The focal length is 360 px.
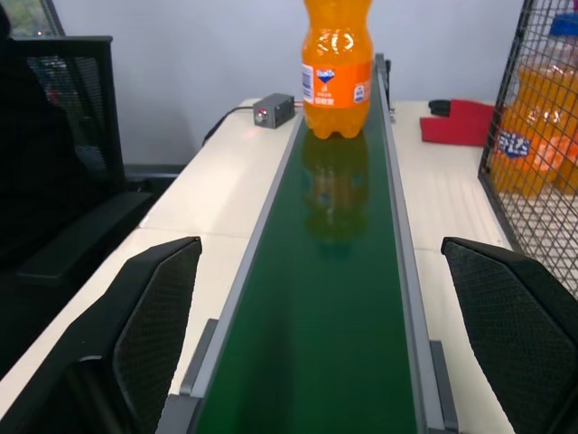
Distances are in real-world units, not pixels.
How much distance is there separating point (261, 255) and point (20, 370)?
0.190m

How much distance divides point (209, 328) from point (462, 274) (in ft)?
0.433

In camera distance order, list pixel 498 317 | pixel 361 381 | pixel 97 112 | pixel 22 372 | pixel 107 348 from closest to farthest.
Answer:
pixel 107 348
pixel 498 317
pixel 361 381
pixel 22 372
pixel 97 112

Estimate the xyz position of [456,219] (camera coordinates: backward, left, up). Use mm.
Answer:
(-345, -163, -1)

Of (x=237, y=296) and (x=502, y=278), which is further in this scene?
(x=237, y=296)

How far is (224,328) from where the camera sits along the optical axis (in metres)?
0.171

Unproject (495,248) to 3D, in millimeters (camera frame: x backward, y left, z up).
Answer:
(-86, -50, -7)

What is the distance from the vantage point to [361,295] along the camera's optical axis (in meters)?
0.177

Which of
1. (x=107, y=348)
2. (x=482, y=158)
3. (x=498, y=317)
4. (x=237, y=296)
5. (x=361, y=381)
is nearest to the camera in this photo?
(x=107, y=348)

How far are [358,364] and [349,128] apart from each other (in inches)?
8.94

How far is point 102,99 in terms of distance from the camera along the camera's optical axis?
2.279 ft

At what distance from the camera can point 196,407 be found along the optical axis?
13.7 cm

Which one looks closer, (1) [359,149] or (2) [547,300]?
(2) [547,300]

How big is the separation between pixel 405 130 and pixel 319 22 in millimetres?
279

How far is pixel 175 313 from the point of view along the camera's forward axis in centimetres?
8.1

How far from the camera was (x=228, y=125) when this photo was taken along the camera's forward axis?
607 mm

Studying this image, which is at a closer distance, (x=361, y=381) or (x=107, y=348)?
(x=107, y=348)

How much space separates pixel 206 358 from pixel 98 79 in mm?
697

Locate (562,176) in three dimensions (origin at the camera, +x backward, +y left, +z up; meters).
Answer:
(-0.334, -0.259, 0.039)

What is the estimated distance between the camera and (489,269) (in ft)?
0.262

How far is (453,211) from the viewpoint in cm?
35.6

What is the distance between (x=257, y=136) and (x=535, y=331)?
1.704 feet

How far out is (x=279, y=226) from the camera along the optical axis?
0.743 feet
